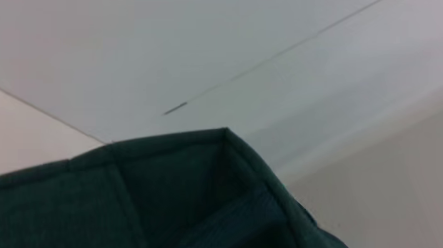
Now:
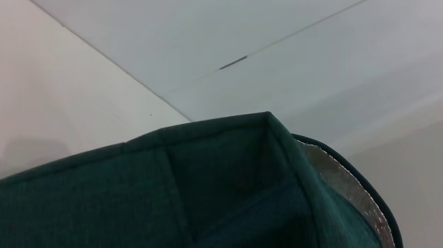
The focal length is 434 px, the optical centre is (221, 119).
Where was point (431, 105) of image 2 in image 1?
[368, 128]
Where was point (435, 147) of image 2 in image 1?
[377, 165]
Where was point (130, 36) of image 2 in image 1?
[72, 97]
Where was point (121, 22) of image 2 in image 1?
[62, 86]
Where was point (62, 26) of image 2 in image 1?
[6, 94]
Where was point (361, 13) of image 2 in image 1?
[284, 60]
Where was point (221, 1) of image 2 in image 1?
[155, 62]
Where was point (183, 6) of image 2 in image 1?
[119, 68]
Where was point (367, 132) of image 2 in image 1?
[313, 157]
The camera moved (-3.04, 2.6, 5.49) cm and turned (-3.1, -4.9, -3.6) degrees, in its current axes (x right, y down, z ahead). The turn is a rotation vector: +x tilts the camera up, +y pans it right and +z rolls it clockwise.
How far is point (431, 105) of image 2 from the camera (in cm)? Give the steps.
In image 1: (368, 128)
Lens distortion: small
Without the rotation = (368, 128) rotated by (3.1, 4.9, 3.6) degrees = (411, 115)
Parallax in x = 411 - 431 = -20 px
Pixels from centre = 411 - 221 = 190 px
Depth = (focal length * move right - pixels from centre * move ahead) / parallax = (434 * (-3.04) - 190 * 5.49) / (-20) = (-1319.36 - 1043.1) / (-20) = -2362.46 / (-20) = 118.1 cm
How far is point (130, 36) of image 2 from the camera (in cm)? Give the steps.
In image 1: (72, 97)
Lens distortion: small
Without the rotation = (72, 97) rotated by (3.1, 4.9, 3.6) degrees = (114, 66)
Parallax in y = 66 - 36 = 30 px
Pixels from centre = 66 - 119 = -53 px
Depth = (focal length * move down - pixels from centre * move ahead) / parallax = (434 * 2.6 - (-53) * 5.49) / 30 = (1128.4 - (-290.97)) / 30 = 1419.37 / 30 = 47.3 cm
